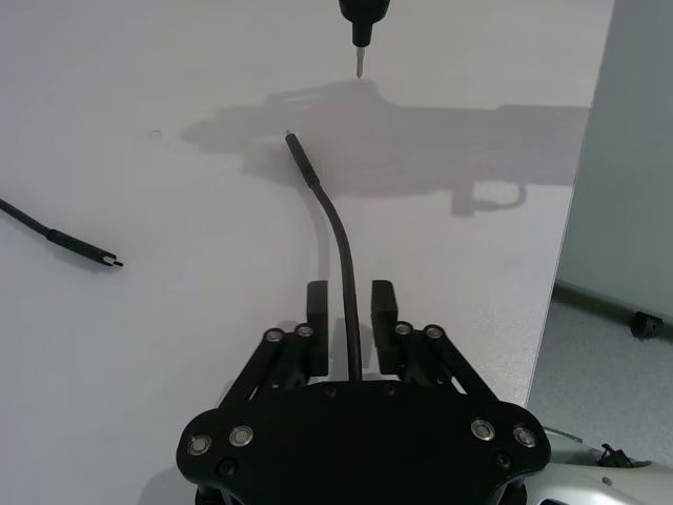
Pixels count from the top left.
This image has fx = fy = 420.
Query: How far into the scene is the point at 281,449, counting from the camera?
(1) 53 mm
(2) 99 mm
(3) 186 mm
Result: 2
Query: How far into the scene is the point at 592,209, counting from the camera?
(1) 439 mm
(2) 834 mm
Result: 2
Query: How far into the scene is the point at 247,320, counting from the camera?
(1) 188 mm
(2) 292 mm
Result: 1
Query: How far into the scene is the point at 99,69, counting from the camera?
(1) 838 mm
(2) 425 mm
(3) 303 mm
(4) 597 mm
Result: 3
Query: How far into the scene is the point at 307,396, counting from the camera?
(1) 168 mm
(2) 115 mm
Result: 2
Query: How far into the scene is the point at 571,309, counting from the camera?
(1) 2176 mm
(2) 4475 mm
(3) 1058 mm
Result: 3
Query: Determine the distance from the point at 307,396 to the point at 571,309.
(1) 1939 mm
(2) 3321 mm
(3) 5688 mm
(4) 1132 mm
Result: 4
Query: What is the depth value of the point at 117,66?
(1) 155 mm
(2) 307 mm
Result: 2
